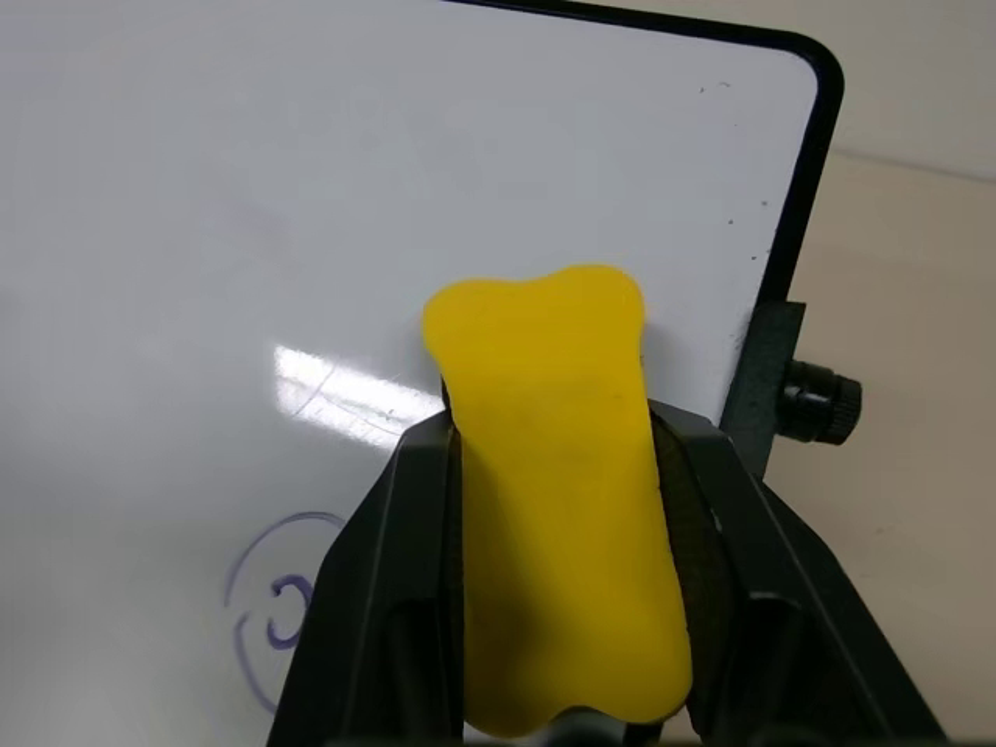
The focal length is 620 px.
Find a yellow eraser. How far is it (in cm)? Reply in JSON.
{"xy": [571, 595], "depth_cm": 8.2}
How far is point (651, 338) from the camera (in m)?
0.122
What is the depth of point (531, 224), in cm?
13.3
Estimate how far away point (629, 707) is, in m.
0.076
